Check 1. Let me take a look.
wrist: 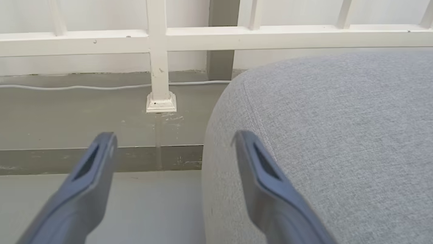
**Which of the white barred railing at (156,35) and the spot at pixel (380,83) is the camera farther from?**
The white barred railing at (156,35).

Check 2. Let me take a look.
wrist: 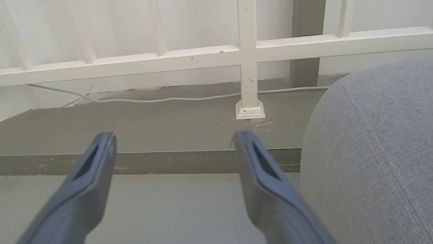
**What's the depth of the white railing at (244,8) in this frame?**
635 millimetres.

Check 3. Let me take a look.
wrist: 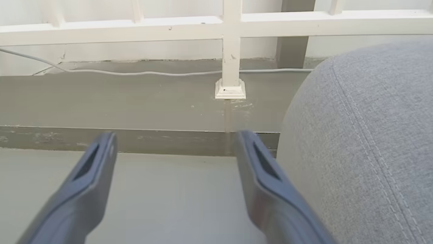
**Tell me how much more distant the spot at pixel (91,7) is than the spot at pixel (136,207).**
270 millimetres.

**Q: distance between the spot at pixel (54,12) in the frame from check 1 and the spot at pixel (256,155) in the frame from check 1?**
590 millimetres.

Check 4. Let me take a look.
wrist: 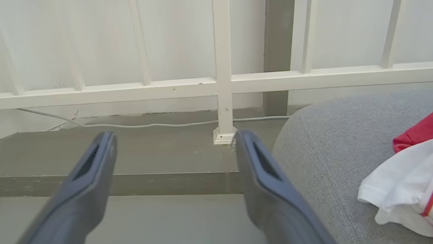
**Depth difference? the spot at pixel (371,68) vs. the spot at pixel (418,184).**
510 millimetres.

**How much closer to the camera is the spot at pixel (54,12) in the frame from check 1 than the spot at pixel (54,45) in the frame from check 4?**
394 millimetres.

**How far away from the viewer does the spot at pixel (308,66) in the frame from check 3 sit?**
842 millimetres.

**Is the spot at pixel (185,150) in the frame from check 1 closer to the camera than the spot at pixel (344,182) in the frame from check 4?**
No.

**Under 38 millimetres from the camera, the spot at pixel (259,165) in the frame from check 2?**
No.

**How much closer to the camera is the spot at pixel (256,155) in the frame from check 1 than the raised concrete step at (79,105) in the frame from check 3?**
600 millimetres.

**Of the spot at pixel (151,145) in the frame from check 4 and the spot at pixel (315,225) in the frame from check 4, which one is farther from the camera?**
The spot at pixel (151,145) in the frame from check 4.

